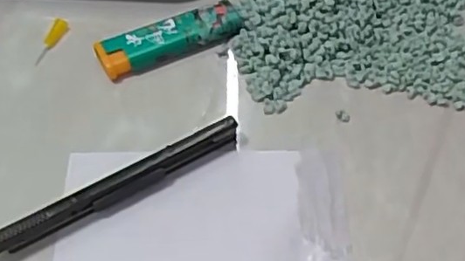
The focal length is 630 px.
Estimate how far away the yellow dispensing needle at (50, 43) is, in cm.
34.7
